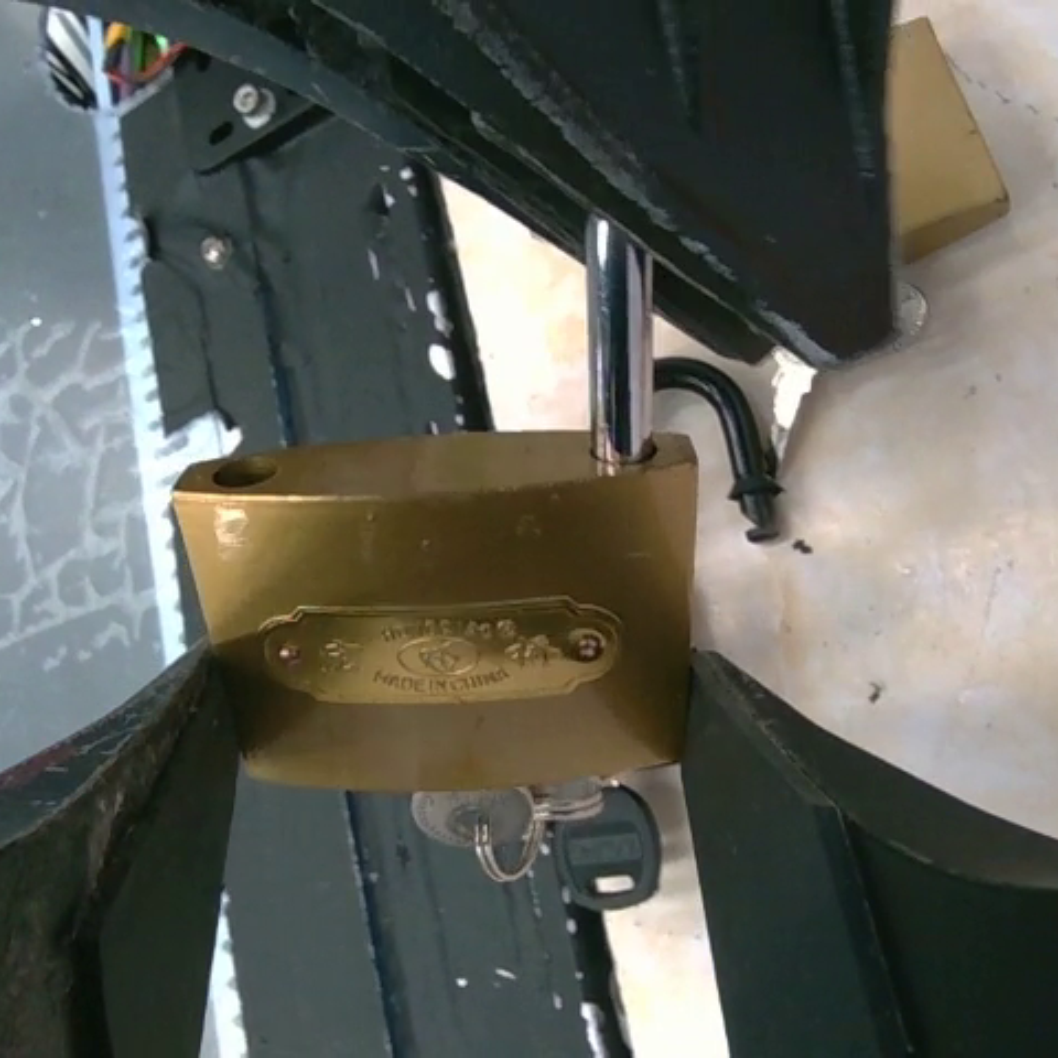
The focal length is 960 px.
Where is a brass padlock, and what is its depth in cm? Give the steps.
Position in the image: (444, 578)
Edges: (202, 603), (696, 478)
Size in pixels = sqrt((696 - 202)**2 + (603 - 478)**2) = 510 px
Real size ~ 6.7 cm
Distance from the camera = focal length * real size / size in pixels = 960 * 6.7 / 510 = 12.6 cm
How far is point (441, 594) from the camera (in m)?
0.122
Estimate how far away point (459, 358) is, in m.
0.282
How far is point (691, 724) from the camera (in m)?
0.137
